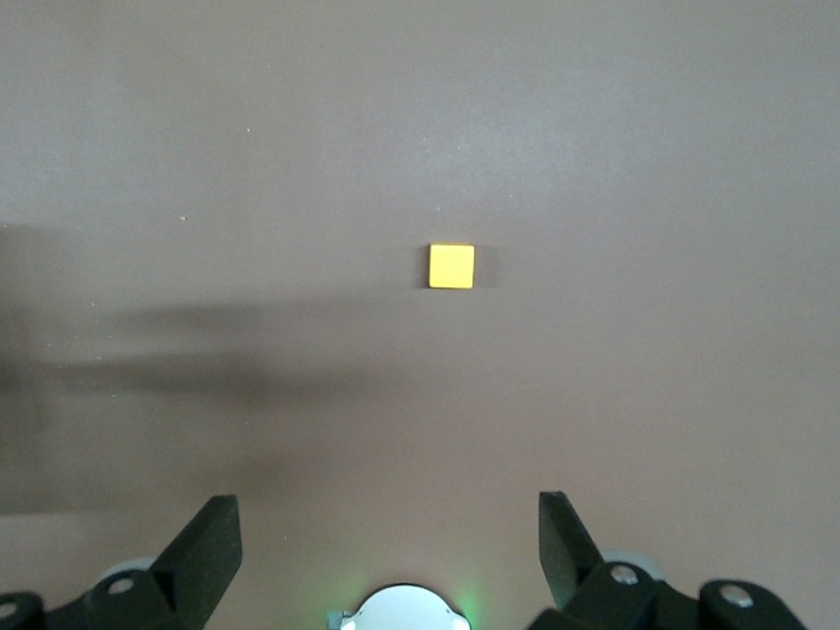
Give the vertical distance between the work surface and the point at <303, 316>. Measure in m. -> Relative to the work surface, the height of the point at <303, 316> is 0.000 metres.
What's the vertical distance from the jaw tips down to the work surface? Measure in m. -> The tool tip's height over the work surface is 0.491 metres.
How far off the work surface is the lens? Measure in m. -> The lens's height over the work surface is 0.639 metres.
